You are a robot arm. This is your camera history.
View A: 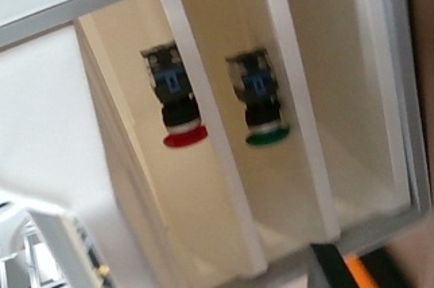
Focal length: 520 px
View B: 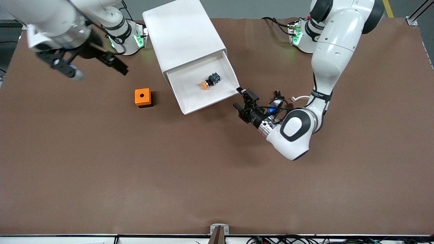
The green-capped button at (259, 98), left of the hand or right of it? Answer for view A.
right
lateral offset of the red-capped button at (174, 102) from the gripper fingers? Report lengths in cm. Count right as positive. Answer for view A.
0.1
